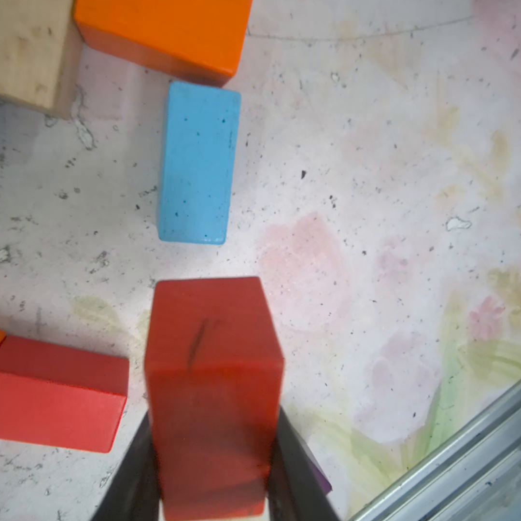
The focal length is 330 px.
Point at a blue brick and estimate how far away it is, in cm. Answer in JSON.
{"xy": [202, 110], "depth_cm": 12.6}
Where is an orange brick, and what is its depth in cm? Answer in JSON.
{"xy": [160, 12], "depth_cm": 11.5}
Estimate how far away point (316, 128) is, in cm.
16.7
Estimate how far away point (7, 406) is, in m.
0.133
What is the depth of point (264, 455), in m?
0.078
